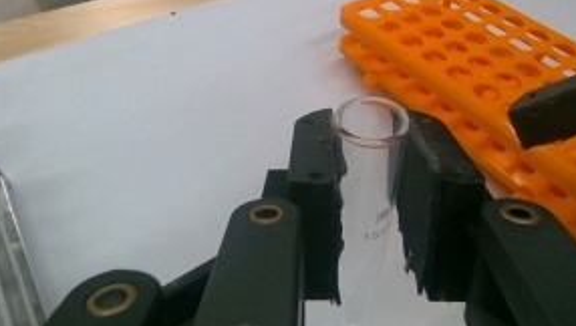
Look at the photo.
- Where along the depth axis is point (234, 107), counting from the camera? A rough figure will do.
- Close to 322 millimetres.
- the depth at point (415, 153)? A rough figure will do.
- Roughly 91 millimetres.
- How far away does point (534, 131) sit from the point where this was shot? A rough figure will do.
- Maybe 174 millimetres.
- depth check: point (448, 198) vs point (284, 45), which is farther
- Point (284, 45) lies farther out.
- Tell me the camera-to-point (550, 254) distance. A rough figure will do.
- Roughly 62 millimetres.
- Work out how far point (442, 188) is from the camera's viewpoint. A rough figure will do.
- 78 millimetres from the camera.
